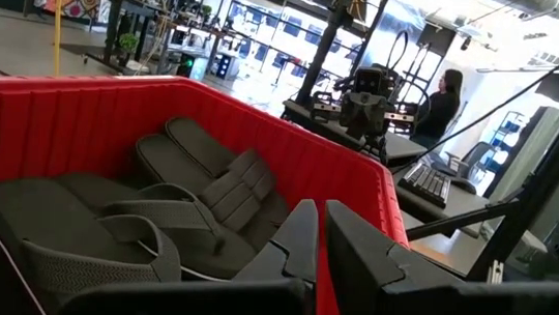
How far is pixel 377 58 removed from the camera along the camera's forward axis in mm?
1202

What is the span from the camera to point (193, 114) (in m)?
0.665

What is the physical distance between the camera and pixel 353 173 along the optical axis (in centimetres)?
60.7

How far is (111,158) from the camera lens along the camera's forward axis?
1.682 feet

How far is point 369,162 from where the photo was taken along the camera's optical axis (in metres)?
0.597

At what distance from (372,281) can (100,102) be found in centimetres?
48.0

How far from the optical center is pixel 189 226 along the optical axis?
1.170ft

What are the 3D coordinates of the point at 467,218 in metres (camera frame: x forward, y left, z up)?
(0.687, -0.393, -0.127)

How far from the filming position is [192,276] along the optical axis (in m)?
0.322

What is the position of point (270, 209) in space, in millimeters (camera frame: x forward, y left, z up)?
(571, 14, -88)

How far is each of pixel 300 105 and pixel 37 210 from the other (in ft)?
3.596

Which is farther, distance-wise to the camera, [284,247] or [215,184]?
[215,184]

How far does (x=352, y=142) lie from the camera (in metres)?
1.124

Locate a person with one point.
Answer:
[440, 97]

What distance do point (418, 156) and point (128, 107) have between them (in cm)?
117.9

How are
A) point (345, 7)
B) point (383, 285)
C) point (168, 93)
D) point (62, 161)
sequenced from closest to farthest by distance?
point (383, 285) → point (62, 161) → point (168, 93) → point (345, 7)

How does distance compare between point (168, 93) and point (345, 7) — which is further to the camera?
point (345, 7)

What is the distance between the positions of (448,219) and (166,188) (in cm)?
58.5
